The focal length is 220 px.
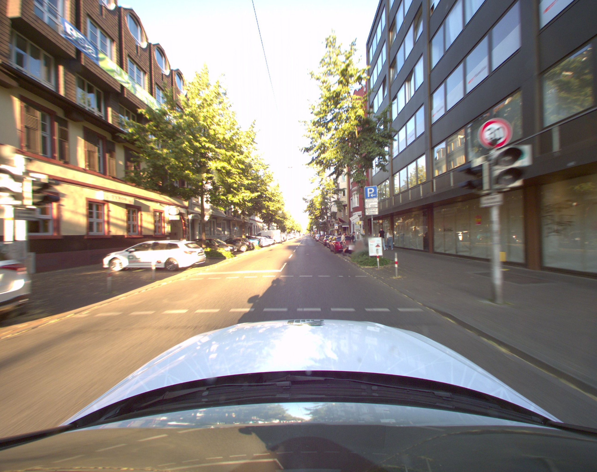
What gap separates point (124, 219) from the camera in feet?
49.6

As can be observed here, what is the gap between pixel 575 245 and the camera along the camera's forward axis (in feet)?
20.6

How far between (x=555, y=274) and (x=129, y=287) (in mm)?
12996

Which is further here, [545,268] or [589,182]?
[545,268]

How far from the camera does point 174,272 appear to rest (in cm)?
1034

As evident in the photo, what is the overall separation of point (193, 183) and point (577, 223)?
16.6m

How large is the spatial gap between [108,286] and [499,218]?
1427 centimetres

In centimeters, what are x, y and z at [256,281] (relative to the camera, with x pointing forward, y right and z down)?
(752, -155, 156)

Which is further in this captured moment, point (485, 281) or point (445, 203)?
point (445, 203)

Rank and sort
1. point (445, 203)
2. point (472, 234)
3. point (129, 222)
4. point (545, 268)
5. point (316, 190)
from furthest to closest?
point (316, 190) > point (129, 222) > point (445, 203) > point (472, 234) > point (545, 268)

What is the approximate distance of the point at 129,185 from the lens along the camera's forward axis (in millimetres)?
15674

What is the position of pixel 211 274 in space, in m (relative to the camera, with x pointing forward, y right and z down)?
(9.40, -3.82, 1.66)

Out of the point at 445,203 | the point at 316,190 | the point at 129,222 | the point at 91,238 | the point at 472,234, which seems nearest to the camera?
the point at 472,234

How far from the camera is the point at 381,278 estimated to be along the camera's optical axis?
7.83 m

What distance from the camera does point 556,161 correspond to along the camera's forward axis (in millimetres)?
5506

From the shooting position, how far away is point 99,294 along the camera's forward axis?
20.7 ft

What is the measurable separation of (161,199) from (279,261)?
1286 centimetres

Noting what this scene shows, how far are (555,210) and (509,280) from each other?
2742 millimetres

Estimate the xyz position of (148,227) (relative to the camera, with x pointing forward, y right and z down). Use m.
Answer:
(17.42, -12.03, -0.53)

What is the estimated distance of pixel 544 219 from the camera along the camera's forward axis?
7.08 m

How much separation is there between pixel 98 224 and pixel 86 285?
29.0 feet

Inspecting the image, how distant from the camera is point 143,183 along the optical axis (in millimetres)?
13372

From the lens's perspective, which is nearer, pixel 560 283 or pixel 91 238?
pixel 560 283
